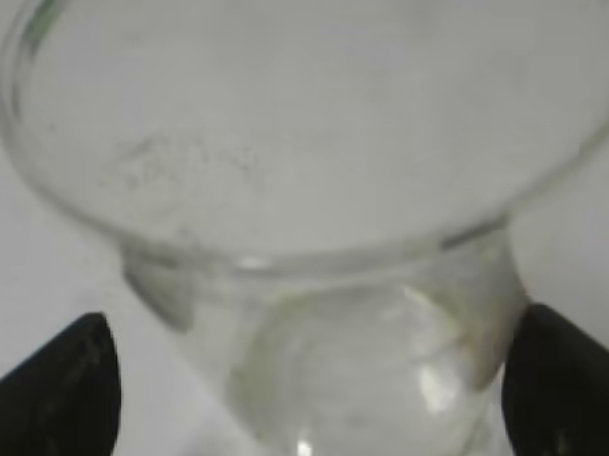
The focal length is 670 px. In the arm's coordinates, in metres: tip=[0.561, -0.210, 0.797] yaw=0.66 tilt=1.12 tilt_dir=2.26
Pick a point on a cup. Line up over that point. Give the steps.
Cup: pixel (331, 225)
Going straight down, the gripper lands at: (320, 430)
Gap right in the image ~ 0.004 m
Gap up in the image ~ 0.056 m
Image right, in the arm's axes = (cos(yaw), sin(yaw)) = (cos(0.66), sin(0.66)) = (0.790, 0.613)
Image up, in the arm's axes = (-sin(yaw), cos(yaw)) = (-0.613, 0.790)
Move = gap right * image right + gap up * image up = 0.004 * (0.790, 0.613) + 0.056 * (-0.613, 0.790) = (-0.031, 0.047) m
New position = tip + move = (0.561, -0.210) + (-0.031, 0.047) = (0.530, -0.163) m
Distance to move = sqrt((-0.031)**2 + 0.047**2) = 0.056 m
Lined up to begin with (within 0.02 m)? 0.056 >= 0.02, so no
